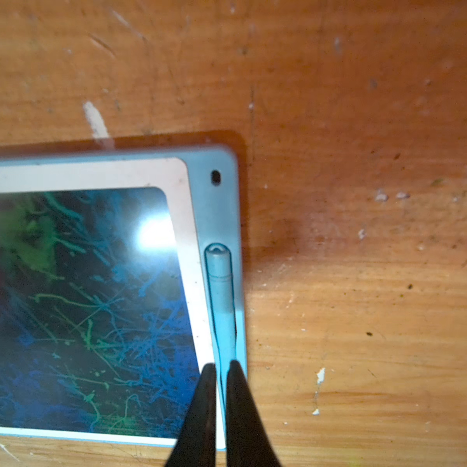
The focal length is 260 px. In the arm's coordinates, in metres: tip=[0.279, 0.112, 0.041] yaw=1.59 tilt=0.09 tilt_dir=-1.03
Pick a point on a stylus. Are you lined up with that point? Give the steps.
Stylus: at (216, 253)
Going straight down, the gripper lands at: (230, 326)
Gap right in the image ≈ -0.005 m
Gap up in the image ≈ 0.036 m
Image right, in the arm's axes = (cos(yaw), sin(yaw)) = (cos(1.59), sin(1.59)) = (-0.019, 1.000)
Image up, in the arm's axes = (-sin(yaw), cos(yaw)) = (-1.000, -0.019)
Move = gap right × image right + gap up × image up = -0.005 × (-0.019, 1.000) + 0.036 × (-1.000, -0.019) = (-0.036, -0.006) m
Goal = tip + move = (0.279, 0.112) + (-0.036, -0.006) = (0.243, 0.106) m
Distance to move = √((-0.036)² + (-0.006)²) = 0.036 m
Lined up (within 0.02 m)? 0.036 ≥ 0.02, so no
